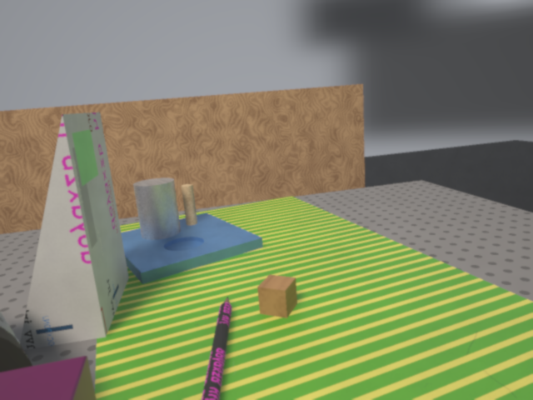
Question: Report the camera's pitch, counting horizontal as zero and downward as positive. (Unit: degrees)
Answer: 14

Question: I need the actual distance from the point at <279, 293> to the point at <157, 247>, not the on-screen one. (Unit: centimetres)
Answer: 16

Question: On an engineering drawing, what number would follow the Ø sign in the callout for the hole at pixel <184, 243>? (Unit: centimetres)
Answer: 4

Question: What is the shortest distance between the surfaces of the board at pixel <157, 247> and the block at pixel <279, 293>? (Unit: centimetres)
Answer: 9

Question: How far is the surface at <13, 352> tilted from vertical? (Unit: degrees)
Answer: 0

